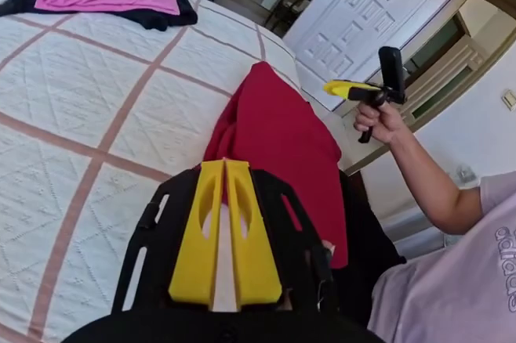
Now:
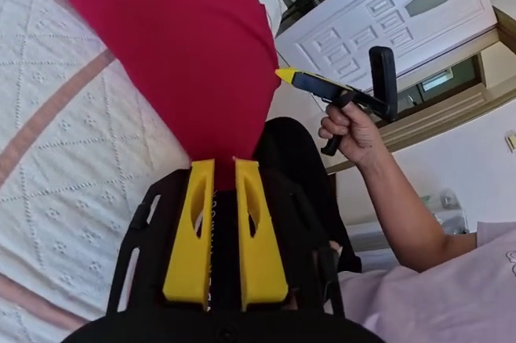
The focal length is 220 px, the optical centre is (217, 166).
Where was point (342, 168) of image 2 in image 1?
[364, 164]
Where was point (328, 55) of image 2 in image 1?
[322, 59]
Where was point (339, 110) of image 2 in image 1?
moved
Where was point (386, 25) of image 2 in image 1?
[367, 16]
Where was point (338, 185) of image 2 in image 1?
[365, 182]
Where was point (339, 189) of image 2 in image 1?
[367, 185]
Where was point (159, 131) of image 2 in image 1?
hidden
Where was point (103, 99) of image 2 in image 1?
hidden
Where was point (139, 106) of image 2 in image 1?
hidden
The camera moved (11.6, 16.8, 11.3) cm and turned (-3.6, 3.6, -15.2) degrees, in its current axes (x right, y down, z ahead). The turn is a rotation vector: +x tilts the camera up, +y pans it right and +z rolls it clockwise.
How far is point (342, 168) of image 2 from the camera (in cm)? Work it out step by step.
In image 1: (364, 164)
Lens distortion: too large to triangulate
Depth ≈ 147.3 cm
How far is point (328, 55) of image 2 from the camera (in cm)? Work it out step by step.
In image 1: (322, 59)
Lens distortion: too large to triangulate
Depth ≈ 178.5 cm
